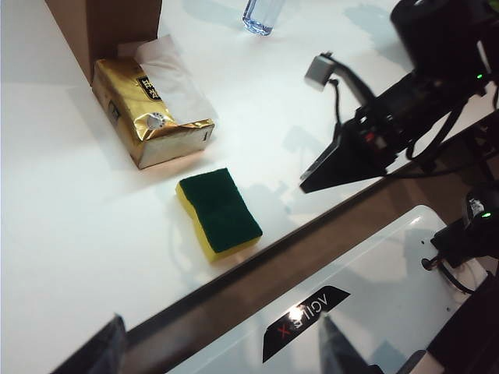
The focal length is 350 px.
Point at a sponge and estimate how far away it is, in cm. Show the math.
Position in the image: (226, 226)
Edges: (201, 175), (237, 250)
Size in the image = sqrt((237 - 201)^2 + (250 - 175)^2) = 83 px
Real size: about 10.5 cm
Distance from the camera = focal length * real size / size in the image = 350 * 10.5 / 83 = 44.3 cm
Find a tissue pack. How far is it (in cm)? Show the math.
Position in the image: (151, 135)
Edges: (93, 80), (188, 154)
Size in the image = sqrt((188 - 93)^2 + (154 - 80)^2) = 120 px
Real size: about 15.1 cm
Distance from the camera = focal length * real size / size in the image = 350 * 15.1 / 120 = 44.0 cm
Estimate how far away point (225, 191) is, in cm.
44.7
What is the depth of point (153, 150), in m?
0.432
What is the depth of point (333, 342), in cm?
8.7
